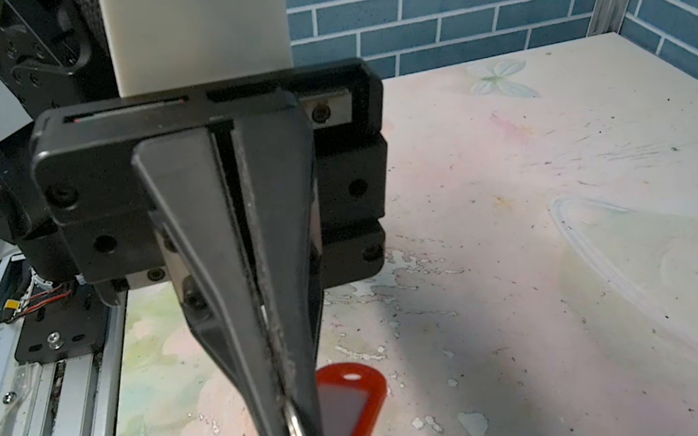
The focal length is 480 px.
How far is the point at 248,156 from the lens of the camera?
0.395 feet

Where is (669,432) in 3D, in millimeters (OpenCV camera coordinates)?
(210, 133, 325)

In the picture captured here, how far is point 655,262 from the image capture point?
1.420 feet

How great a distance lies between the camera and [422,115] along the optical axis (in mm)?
632

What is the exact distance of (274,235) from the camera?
0.112 m

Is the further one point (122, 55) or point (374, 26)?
point (374, 26)

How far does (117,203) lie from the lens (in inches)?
5.23

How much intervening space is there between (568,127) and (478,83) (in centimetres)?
14.2

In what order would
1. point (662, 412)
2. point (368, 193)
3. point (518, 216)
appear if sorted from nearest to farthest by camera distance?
point (368, 193)
point (662, 412)
point (518, 216)

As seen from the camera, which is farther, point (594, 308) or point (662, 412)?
point (594, 308)

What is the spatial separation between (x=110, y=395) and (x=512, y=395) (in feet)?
0.998

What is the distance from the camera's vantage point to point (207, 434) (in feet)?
1.084

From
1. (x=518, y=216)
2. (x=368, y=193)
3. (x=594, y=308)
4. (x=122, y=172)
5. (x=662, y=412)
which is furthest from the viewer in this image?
(x=518, y=216)

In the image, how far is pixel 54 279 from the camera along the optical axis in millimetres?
412

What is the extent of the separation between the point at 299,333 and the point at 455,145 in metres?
0.504

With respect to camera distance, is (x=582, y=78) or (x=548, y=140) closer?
(x=548, y=140)

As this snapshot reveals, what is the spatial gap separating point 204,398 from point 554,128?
48.2 centimetres

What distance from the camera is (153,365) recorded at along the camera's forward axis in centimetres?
37.3

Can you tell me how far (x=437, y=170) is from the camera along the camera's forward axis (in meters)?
0.546

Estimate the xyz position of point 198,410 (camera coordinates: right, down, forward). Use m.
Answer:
(-0.114, 0.135, 0.343)

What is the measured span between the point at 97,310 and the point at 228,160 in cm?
34.5

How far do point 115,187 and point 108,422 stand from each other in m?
0.285

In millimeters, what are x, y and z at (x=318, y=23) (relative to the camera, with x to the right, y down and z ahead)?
(-46, -257, 697)
